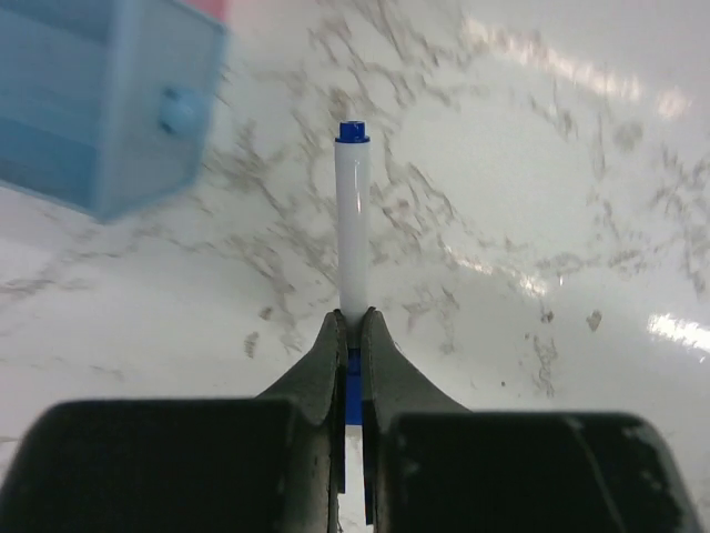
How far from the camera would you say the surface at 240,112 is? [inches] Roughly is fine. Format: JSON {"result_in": 8}
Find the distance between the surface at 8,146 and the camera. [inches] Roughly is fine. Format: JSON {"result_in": 7}
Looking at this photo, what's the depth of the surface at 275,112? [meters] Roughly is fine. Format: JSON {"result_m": 0.20}
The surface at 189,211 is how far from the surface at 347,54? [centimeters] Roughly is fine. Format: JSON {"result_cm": 11}
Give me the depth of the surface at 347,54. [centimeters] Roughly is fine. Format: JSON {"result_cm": 19}
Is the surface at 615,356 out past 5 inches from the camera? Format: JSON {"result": true}
